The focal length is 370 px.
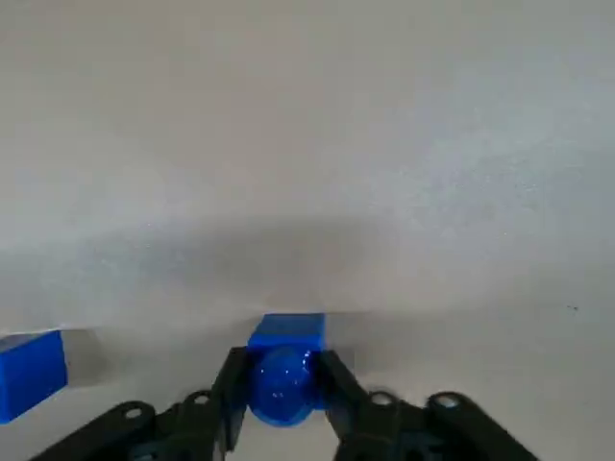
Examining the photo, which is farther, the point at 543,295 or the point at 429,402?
the point at 543,295

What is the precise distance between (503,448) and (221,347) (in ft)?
0.453

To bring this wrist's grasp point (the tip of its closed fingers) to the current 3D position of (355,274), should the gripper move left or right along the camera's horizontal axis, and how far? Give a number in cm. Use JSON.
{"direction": "right", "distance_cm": 3.1}

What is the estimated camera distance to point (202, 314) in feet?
0.624

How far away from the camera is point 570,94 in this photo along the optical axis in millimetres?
172

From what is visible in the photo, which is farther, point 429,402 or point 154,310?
point 154,310

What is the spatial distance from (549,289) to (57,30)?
0.910ft

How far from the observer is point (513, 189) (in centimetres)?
17.6

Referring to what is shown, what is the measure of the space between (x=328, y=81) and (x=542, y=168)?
0.110 m

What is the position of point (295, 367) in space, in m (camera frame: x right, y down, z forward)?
(-0.005, 0.049, 0.135)

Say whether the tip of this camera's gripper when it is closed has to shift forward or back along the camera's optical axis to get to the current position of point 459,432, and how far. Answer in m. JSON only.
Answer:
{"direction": "back", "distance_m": 0.065}

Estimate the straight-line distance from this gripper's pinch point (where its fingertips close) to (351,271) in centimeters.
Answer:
5.4

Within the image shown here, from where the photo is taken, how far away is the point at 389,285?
18.2 centimetres

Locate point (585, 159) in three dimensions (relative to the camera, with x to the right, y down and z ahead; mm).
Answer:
(130, -34, 173)

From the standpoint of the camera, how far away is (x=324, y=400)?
13.1 cm

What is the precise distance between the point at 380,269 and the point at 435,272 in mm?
27

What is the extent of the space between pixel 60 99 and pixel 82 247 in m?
0.078

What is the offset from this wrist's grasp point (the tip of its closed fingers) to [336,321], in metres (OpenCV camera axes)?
(0.022, -0.010, 0.029)

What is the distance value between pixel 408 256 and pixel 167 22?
167 millimetres

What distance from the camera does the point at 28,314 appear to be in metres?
0.198

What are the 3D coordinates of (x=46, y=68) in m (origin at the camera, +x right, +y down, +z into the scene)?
(-0.136, -0.085, 0.191)

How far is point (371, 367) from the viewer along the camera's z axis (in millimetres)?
184

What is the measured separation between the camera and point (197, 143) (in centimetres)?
18.7

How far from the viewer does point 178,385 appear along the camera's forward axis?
0.632ft

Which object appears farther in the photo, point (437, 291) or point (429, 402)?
point (437, 291)
